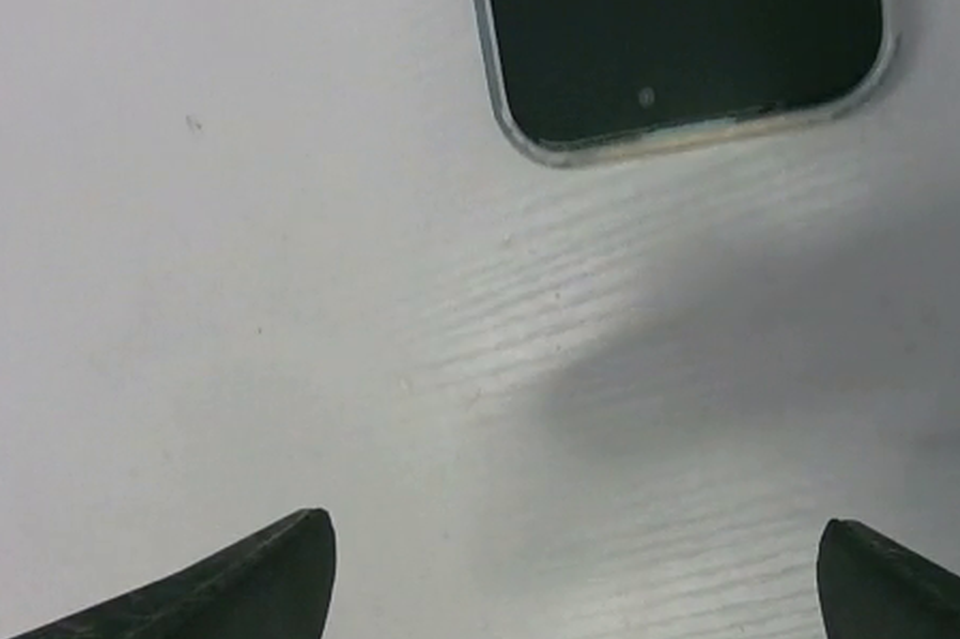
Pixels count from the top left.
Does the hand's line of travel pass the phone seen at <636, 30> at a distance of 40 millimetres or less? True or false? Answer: False.
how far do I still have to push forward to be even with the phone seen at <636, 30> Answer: Still 7.1 centimetres.
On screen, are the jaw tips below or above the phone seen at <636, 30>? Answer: The jaw tips appear below the phone seen at <636, 30> in the camera image.
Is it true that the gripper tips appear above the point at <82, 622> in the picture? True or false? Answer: True.
